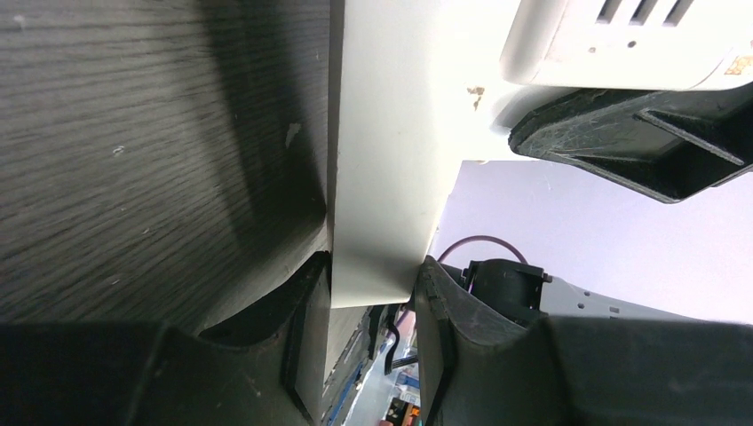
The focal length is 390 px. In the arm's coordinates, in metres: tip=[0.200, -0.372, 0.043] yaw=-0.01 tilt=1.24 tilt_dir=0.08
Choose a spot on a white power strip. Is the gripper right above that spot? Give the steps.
White power strip: pixel (657, 44)
Going straight down, the gripper lands at: (298, 241)
Error right in the image ≈ 0.001 m
Error up in the image ≈ 0.090 m
Image right, in the arm's axes = (cos(yaw), sin(yaw)) = (cos(-0.01), sin(-0.01)) = (1.000, -0.010)
Image up, in the arm's axes = (-sin(yaw), cos(yaw)) = (0.010, 1.000)
Move = error right * image right + error up * image up = 0.001 * (1.000, -0.010) + 0.090 * (0.010, 1.000) = (0.002, 0.090) m
Target = tip + move = (0.200, -0.372) + (0.002, 0.090) = (0.202, -0.282) m
Length of the move = sqrt(0.002^2 + 0.090^2) = 0.090 m
Lined up (within 0.02 m)? 0.090 >= 0.02, so no
